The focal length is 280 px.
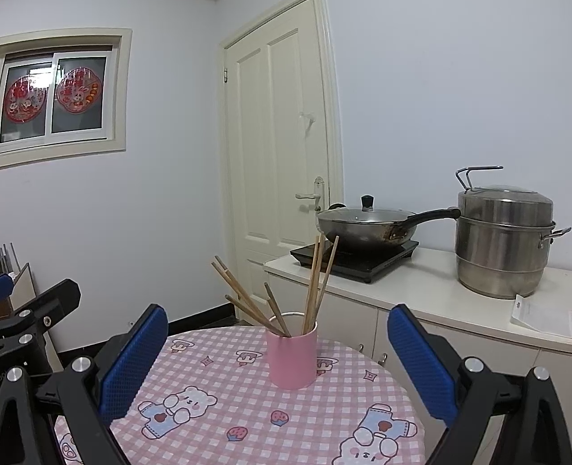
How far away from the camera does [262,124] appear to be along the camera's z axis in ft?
4.939

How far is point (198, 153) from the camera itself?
1750 mm

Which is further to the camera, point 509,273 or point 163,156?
point 163,156

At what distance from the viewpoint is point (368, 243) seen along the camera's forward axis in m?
0.739

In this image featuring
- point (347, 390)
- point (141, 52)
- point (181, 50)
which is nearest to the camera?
point (347, 390)

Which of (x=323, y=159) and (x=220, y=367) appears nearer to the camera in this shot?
(x=220, y=367)

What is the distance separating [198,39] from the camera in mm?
1592

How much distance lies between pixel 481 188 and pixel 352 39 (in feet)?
2.856

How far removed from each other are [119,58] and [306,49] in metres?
1.178

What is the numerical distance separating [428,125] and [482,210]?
49.2cm

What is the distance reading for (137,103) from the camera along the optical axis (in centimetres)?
142.1

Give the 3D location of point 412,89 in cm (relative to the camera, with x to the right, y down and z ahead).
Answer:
(47.8, -52.7, 85.9)

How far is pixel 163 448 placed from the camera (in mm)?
261

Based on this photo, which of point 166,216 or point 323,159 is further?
point 166,216

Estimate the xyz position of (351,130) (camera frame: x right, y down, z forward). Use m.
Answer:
(0.280, -0.432, 1.101)

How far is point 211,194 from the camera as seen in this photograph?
185.1cm

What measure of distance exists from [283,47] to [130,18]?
3.671 feet

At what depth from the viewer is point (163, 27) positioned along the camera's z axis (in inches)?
55.14

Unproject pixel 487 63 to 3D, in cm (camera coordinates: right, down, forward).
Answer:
(68.9, -56.1, 61.6)

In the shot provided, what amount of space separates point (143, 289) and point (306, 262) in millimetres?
1288

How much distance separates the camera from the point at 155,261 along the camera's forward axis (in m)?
1.636

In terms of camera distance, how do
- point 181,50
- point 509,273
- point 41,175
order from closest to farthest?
point 509,273
point 41,175
point 181,50

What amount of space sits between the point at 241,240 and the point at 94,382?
5.908 feet
